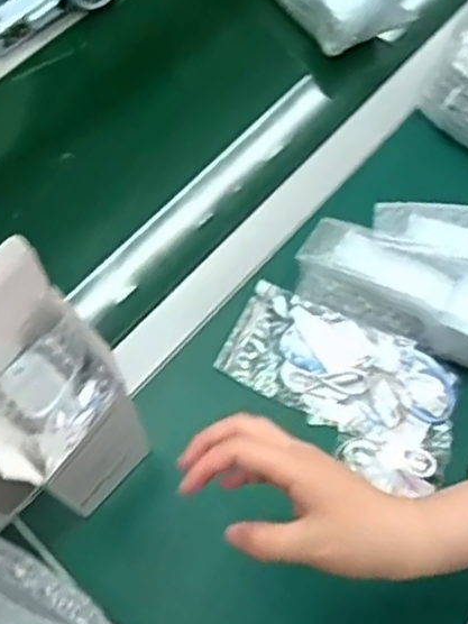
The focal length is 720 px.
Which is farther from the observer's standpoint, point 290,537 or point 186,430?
point 186,430

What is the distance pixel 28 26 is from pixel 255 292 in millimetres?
380

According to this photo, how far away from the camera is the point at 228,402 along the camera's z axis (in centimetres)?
59.4

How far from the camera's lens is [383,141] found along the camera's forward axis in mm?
701

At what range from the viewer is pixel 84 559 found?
0.557 m

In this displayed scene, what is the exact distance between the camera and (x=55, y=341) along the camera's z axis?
0.422 m

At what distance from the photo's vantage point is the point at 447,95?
657 mm

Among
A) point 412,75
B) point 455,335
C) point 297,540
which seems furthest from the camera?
point 412,75

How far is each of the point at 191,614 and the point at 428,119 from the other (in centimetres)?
48.1

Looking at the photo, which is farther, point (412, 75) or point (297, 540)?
point (412, 75)

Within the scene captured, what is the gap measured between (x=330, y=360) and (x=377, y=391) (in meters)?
0.045

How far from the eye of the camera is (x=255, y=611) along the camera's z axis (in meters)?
0.563

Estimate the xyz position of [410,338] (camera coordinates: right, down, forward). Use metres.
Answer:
(0.145, 0.021, 0.597)

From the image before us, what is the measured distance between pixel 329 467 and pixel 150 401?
23.4cm

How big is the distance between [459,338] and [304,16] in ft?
1.231

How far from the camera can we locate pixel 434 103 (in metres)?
0.668

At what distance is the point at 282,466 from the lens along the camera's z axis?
1.262 feet

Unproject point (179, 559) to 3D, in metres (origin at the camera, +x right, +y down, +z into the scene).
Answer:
(-0.042, 0.189, 0.571)

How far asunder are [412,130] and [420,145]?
0.016 metres

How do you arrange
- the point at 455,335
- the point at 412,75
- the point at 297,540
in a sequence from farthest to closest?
1. the point at 412,75
2. the point at 455,335
3. the point at 297,540

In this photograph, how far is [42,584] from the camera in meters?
0.496

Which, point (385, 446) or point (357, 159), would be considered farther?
point (357, 159)

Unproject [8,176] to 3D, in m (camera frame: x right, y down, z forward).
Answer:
(-0.274, -0.165, 0.862)
